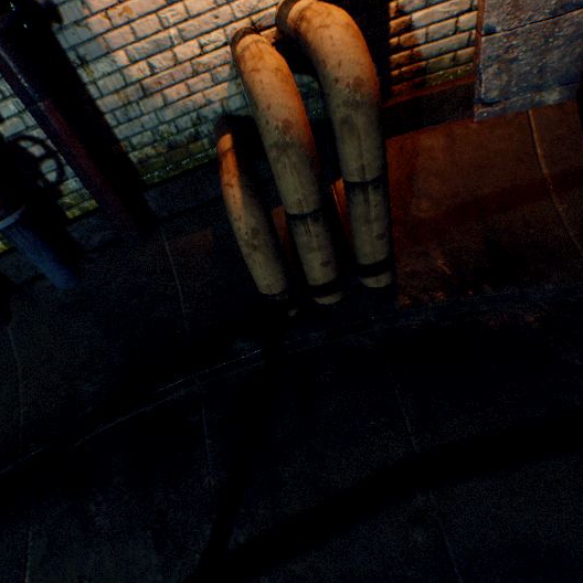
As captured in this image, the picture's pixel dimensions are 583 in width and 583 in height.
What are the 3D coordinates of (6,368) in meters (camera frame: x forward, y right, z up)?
(2.44, -2.05, -0.56)

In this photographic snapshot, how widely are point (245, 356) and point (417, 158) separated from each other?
71.9 inches

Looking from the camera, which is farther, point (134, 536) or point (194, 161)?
point (194, 161)

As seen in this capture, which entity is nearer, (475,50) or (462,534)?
(462,534)

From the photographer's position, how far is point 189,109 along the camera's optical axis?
2521 millimetres

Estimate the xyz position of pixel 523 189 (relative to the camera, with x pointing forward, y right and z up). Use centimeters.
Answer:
(232, 146, 63)

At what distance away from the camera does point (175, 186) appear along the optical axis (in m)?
2.72

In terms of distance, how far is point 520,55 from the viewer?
2.27m

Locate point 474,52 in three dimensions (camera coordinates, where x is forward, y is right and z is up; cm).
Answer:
(241, 117, 153)

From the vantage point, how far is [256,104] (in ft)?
5.09

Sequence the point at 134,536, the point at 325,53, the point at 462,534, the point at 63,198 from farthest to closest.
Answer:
the point at 63,198, the point at 134,536, the point at 325,53, the point at 462,534

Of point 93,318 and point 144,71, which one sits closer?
point 144,71

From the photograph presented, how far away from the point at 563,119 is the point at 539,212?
70 centimetres

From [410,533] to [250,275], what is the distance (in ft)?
5.71

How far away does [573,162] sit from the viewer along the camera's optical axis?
2294mm

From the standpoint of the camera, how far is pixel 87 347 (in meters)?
2.43

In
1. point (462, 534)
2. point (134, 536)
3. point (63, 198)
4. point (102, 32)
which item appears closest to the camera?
point (462, 534)

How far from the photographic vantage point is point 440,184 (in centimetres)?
249

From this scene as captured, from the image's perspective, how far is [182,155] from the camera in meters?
2.69

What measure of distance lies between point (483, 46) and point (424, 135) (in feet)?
1.80

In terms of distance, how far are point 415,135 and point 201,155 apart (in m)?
1.58

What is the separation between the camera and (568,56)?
225 centimetres

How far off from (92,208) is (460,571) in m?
3.11
